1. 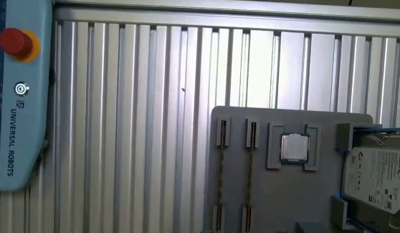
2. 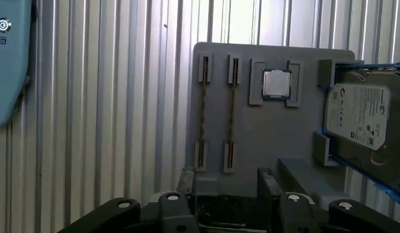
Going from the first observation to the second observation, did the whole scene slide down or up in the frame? up
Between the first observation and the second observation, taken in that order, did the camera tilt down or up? down
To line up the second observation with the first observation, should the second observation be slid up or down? down
